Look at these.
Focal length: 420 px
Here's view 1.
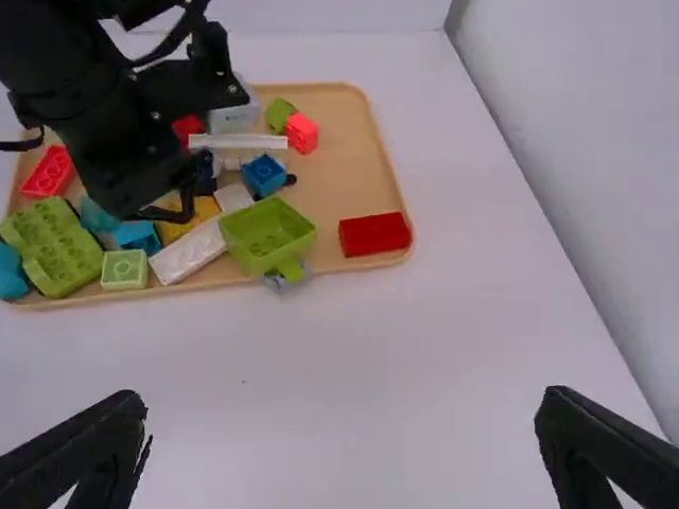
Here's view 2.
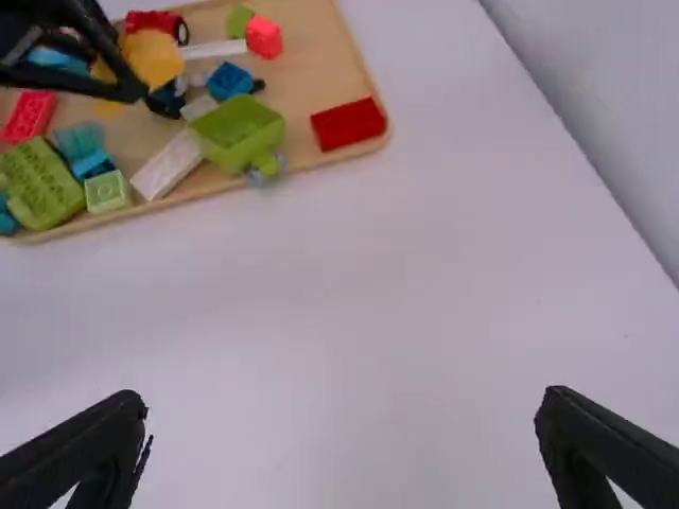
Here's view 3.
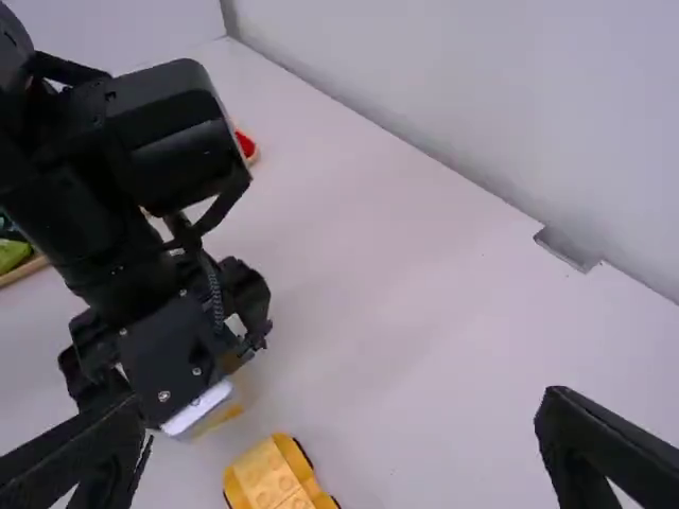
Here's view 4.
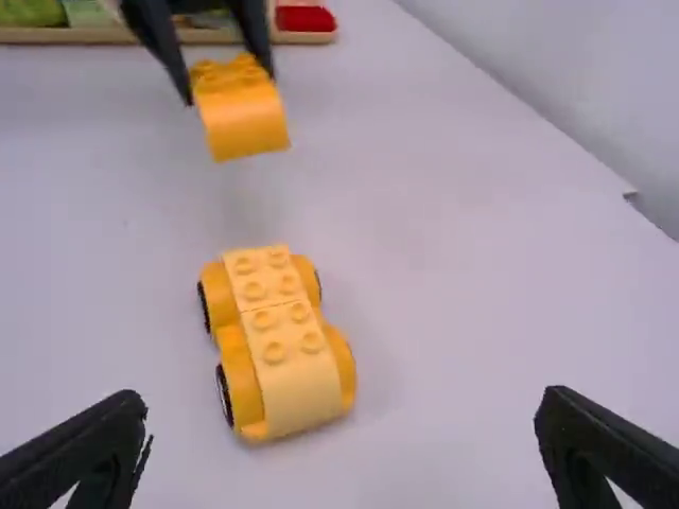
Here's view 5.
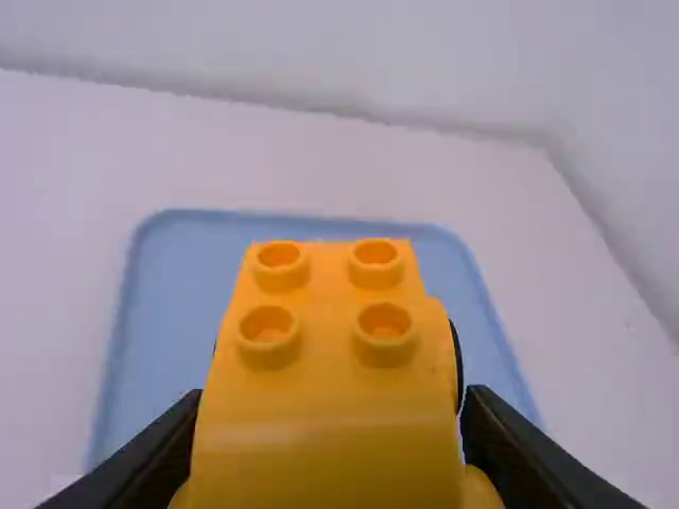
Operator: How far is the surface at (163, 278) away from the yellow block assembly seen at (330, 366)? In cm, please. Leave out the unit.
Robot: 26.1
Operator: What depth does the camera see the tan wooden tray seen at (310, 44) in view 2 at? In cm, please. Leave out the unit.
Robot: 46.3
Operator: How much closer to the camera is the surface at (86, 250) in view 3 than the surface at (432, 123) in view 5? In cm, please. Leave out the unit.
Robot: 29.4
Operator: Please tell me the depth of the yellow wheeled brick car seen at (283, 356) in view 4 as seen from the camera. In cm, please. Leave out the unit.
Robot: 17.6
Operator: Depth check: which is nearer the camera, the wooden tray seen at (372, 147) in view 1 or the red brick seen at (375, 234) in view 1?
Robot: red brick
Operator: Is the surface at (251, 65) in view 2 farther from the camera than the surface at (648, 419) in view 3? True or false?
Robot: True.
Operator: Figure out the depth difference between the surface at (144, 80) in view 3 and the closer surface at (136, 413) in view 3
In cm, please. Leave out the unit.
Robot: 9.8
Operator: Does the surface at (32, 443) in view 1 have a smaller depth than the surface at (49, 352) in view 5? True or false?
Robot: True.
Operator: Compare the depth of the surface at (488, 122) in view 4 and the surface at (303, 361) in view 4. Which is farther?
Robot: surface at (488, 122) in view 4
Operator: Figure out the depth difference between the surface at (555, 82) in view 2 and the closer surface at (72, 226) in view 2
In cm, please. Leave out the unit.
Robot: 7.6
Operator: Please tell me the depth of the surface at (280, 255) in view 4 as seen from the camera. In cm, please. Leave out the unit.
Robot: 21.0
